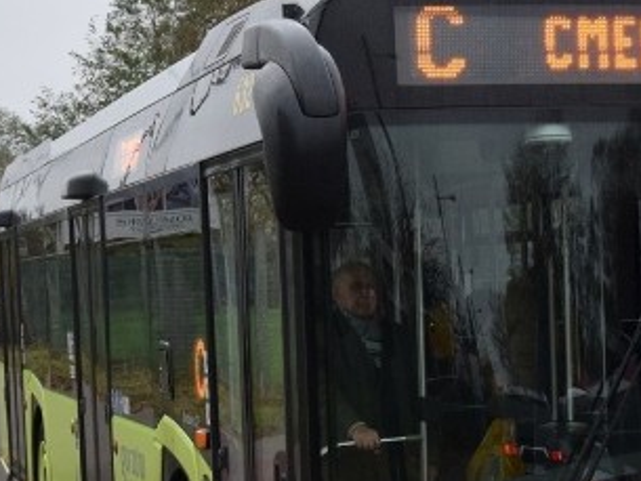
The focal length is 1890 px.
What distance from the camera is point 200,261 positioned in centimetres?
807

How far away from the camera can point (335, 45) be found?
6391 millimetres

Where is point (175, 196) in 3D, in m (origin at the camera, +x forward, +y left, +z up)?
(8.63, 0.65, 0.20)

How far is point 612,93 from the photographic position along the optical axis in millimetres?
6551

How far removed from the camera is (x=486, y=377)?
6.28 metres

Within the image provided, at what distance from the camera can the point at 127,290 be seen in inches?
397

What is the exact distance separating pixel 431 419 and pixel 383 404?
170 millimetres

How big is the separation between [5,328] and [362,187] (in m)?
10.5

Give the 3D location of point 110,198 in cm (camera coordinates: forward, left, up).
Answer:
(1060, 116, 23)

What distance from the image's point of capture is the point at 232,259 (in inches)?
293

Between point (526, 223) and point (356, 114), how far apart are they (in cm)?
68

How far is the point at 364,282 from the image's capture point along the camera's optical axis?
6320 mm

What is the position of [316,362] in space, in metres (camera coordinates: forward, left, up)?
(6.33, 0.01, -0.41)

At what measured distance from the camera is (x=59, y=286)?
41.8ft

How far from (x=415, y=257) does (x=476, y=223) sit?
9.3 inches

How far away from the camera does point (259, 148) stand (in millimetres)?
7023

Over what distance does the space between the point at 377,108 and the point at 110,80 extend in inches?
2357

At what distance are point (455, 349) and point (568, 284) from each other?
447 millimetres
